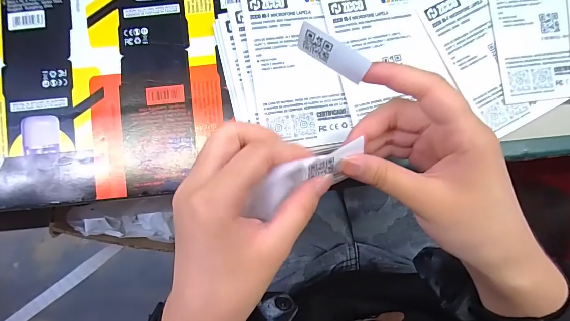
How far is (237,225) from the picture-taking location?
15.4cm

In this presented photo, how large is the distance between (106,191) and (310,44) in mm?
200

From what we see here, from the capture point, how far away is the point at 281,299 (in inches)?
8.56

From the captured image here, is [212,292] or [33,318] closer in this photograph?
[212,292]

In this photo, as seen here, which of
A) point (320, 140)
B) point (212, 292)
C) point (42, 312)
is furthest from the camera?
point (42, 312)

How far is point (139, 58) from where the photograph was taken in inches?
10.27

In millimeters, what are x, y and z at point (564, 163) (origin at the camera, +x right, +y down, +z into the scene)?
(520, 5, 593)

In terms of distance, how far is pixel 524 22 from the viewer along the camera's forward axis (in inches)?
9.67

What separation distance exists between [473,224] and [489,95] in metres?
0.14

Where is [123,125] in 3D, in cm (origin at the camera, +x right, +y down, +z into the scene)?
(-13.0, -2.8, 25.6)

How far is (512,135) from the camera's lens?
0.24m

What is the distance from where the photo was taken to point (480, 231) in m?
0.16

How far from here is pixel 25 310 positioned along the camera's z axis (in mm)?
1069

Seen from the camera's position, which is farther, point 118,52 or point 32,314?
point 32,314

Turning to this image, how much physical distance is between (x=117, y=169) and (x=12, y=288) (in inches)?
46.61

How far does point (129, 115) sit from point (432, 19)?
9.87 inches

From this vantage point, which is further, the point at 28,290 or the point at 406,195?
the point at 28,290

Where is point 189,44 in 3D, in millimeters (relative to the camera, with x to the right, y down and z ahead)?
(-78, -94, 259)

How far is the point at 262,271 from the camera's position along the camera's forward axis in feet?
0.52

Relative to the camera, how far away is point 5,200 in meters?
0.26

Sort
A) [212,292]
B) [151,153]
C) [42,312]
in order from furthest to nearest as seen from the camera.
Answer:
[42,312] → [151,153] → [212,292]

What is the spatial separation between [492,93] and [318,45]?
16.5 centimetres

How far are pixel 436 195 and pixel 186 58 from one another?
0.21 metres
